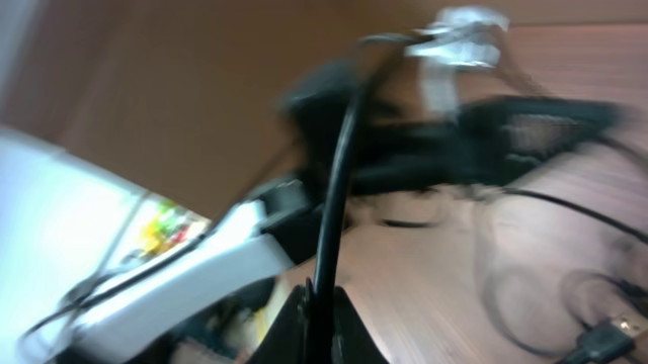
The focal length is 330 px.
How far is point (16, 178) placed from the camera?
2.377 meters

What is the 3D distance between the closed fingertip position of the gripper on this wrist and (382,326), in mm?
558

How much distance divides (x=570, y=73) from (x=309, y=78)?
49.6cm

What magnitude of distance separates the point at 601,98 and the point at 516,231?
0.228 m

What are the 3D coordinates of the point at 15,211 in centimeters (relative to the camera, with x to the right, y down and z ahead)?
(-228.3, 23.0, 243.4)

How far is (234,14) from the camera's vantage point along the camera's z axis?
2.406 feet

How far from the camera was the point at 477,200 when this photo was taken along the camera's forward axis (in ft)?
1.817

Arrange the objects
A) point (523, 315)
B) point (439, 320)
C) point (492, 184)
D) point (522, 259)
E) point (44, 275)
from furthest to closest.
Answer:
1. point (44, 275)
2. point (439, 320)
3. point (522, 259)
4. point (523, 315)
5. point (492, 184)

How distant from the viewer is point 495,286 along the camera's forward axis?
471mm

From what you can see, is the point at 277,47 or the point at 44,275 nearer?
the point at 277,47

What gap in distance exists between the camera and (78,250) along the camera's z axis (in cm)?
265.5

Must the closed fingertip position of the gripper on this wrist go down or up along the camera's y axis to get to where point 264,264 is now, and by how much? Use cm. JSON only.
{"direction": "down", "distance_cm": 3.8}

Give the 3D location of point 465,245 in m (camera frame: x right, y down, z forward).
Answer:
(0.237, 0.105, 0.536)

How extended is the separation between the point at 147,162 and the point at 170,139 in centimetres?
7.8

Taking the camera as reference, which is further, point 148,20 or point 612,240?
point 148,20

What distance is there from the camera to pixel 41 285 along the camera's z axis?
8.633 ft

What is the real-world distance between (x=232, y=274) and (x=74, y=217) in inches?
116.79

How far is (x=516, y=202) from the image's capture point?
19.71 inches

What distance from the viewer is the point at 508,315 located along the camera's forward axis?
0.443 meters

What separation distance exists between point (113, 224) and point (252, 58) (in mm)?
2551

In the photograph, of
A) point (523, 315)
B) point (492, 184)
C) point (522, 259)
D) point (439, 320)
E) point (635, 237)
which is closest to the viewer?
point (492, 184)

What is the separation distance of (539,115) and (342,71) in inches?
5.47

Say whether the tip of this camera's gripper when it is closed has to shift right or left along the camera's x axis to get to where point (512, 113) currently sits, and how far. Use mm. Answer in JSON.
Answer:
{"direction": "right", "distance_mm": 132}

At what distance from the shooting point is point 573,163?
0.463 m

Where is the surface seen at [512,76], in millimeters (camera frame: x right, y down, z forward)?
(360, -197, 611)

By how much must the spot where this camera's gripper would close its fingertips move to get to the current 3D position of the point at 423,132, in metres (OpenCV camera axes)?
(0.081, -0.073, 0.164)

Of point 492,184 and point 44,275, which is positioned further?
point 44,275
